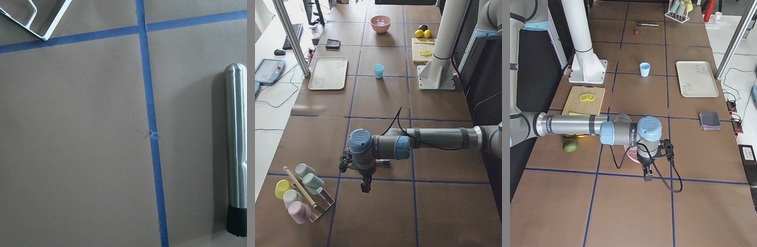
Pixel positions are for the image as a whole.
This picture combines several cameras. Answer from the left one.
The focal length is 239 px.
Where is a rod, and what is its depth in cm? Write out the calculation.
Pixel: (239, 154)
Opposite edges: (239, 63), (240, 236)
Size in pixels = √((240 - 239)² + (236 - 63)²) = 173 px
True size ≈ 20.6 cm
Distance from the camera = focal length · true size / size in pixels = 239 · 20.6 / 173 = 28.5 cm
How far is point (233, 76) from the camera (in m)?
0.281
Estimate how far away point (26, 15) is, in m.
0.304
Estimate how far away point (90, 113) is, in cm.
31.1
